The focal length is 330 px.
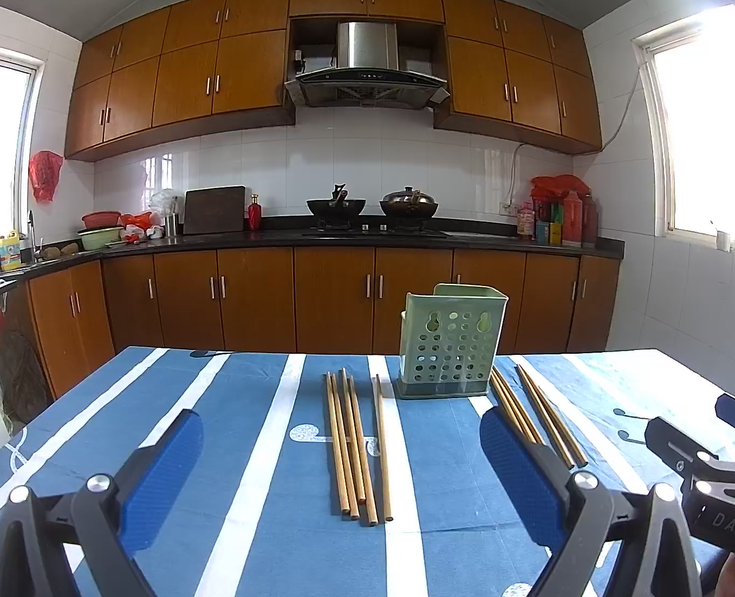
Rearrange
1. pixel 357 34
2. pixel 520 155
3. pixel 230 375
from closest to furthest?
pixel 230 375 → pixel 357 34 → pixel 520 155

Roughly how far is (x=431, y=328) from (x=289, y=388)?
0.701 ft

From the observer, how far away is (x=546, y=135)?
67.46 inches

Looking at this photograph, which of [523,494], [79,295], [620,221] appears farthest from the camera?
[620,221]

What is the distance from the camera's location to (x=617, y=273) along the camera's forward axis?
1.67m

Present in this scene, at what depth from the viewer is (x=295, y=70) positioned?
5.670 ft

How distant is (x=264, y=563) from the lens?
0.18 metres

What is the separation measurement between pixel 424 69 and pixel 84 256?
239.8cm

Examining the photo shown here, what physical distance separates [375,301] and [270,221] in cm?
92.3

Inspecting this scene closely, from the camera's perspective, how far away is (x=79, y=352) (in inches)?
48.79

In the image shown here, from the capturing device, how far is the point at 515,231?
2.15 m

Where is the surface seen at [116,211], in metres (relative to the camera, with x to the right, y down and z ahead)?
(-1.871, -0.704, 1.932)

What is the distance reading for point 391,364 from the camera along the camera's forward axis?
54.0cm

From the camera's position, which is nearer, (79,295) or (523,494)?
(523,494)

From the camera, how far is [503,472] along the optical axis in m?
0.09

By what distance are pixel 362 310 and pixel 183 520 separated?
1433mm

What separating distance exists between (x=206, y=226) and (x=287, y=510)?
206.1 cm

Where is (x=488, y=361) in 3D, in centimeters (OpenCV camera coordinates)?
(16.8, 8.5, 43.4)

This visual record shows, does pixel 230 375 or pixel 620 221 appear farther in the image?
pixel 620 221

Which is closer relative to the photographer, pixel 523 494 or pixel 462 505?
pixel 523 494

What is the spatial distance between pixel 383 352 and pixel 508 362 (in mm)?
1152

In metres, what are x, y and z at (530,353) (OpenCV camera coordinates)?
(0.947, 0.302, 1.744)

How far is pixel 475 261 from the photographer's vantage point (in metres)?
1.60
